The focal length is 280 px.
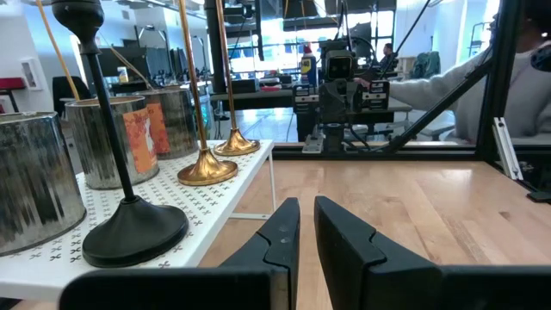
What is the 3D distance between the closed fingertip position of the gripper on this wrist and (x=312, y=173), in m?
0.543

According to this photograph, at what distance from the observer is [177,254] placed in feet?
0.580

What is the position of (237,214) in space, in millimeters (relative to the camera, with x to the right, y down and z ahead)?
(-70, 100, 485)

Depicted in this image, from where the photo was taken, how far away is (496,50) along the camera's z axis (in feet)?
1.951

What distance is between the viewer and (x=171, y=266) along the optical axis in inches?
6.55

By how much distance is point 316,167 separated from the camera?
26.87 inches

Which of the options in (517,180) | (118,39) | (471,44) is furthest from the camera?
(118,39)

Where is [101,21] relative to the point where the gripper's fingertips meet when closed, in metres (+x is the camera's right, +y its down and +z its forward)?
(-0.111, -0.097, 0.048)

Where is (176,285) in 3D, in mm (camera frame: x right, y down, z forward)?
(-13, 16, 36)

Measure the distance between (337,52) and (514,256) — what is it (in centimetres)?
41.9

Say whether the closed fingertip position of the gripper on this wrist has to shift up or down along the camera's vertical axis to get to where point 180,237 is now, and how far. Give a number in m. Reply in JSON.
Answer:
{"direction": "down", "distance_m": 0.036}

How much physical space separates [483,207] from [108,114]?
547mm

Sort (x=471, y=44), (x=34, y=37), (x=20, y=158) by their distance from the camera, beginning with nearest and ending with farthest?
(x=20, y=158) → (x=471, y=44) → (x=34, y=37)

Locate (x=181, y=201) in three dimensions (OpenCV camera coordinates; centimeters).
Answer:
(-8.7, 3.9, 25.1)

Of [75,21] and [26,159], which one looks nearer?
[75,21]

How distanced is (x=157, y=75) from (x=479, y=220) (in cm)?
496.4

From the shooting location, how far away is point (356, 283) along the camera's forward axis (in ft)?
0.207

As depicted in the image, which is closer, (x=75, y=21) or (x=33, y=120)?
(x=75, y=21)

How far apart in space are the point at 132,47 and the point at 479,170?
16.273 feet

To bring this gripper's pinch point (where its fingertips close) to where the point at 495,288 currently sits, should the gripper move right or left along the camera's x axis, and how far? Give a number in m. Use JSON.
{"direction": "right", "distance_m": 0.018}

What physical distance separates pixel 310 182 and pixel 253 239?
536 millimetres

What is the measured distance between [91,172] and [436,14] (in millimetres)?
4770

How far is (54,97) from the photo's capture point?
4.291 metres

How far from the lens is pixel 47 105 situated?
529.1 cm

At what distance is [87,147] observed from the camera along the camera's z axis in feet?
0.900

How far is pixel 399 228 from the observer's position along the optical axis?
421 millimetres
